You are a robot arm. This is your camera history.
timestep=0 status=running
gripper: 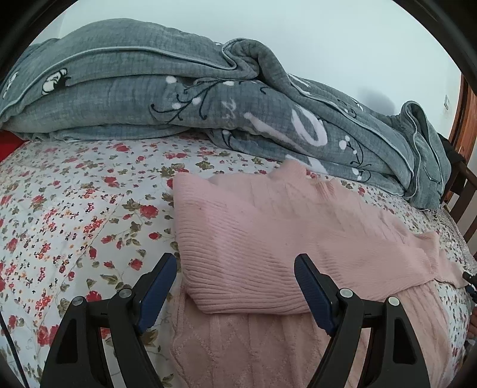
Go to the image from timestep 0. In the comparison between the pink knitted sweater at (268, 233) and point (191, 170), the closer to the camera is the pink knitted sweater at (268, 233).
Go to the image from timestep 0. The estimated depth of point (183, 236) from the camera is 130 mm.
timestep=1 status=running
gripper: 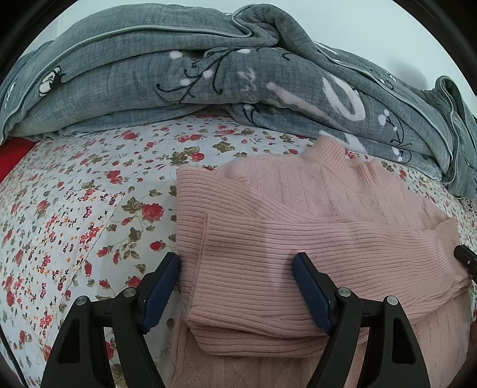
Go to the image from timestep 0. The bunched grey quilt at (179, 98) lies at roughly 258 mm from the camera.
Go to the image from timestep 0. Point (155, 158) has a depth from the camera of 261 mm.
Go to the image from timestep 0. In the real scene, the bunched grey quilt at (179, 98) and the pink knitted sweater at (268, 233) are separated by 258 mm, point to point.
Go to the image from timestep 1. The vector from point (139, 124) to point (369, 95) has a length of 409 mm.
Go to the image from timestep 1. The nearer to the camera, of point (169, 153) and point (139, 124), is point (169, 153).
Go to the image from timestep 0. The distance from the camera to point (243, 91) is 265 mm.
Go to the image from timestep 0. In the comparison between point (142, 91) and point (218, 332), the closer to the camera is point (218, 332).
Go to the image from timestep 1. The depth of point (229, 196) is 127 mm.
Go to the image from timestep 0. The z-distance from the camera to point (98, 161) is 224 mm.
